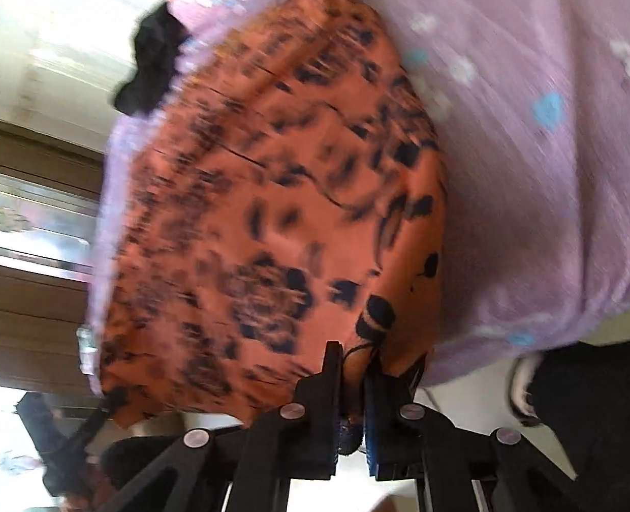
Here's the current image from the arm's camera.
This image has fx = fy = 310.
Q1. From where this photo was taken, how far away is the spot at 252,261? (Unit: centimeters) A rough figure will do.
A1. 22

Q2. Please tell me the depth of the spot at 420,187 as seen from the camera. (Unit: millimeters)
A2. 122

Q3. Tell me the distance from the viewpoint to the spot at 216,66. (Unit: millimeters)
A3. 361

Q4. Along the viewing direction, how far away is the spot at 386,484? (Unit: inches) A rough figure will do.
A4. 22

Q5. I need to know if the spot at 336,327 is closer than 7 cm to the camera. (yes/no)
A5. No.

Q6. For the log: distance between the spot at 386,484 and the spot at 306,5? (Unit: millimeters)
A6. 872

